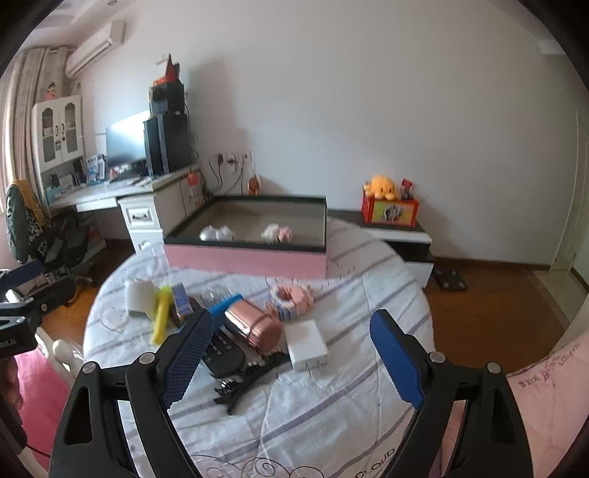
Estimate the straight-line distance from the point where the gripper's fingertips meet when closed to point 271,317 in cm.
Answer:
11.2

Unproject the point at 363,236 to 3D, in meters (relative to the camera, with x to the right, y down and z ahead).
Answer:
(0.153, -0.031, 0.456)

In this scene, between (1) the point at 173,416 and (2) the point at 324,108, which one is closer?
(1) the point at 173,416

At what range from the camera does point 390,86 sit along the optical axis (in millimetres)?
1017

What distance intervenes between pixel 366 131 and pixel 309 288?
126.5cm

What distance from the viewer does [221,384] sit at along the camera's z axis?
0.194m

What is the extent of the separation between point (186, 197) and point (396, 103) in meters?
1.430

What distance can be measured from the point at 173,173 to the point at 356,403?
4.396 feet

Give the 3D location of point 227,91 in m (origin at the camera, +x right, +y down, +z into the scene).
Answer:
(-0.398, -1.024, 1.144)

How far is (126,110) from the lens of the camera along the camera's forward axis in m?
1.211

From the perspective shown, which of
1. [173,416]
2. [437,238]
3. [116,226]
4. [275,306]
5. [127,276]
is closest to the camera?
[173,416]

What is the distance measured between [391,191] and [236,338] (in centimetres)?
121.0

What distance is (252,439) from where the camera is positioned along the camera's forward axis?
14.5 centimetres

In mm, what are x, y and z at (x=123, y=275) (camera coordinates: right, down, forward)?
(-313, 44, 344)

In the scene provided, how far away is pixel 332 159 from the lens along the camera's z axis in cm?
131.0

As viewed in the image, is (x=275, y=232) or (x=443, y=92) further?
(x=443, y=92)

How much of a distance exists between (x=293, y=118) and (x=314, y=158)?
0.938ft

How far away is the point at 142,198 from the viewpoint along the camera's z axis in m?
0.983

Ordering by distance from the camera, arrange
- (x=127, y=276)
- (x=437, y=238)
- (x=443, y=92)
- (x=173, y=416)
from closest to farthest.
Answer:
(x=173, y=416) < (x=127, y=276) < (x=443, y=92) < (x=437, y=238)

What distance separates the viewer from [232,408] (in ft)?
0.562

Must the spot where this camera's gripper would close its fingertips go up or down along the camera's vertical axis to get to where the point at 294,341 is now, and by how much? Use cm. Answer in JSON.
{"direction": "down", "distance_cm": 5.7}

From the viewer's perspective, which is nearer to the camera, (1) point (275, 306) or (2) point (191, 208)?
(1) point (275, 306)

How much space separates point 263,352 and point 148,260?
0.312 meters

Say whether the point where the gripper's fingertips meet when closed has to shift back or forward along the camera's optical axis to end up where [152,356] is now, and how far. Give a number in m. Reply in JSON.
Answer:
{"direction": "back", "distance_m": 0.063}

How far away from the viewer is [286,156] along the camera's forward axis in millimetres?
1334

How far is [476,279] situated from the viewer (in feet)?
4.479

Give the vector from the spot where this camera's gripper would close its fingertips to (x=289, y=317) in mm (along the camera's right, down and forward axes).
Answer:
(-1, 45, 144)
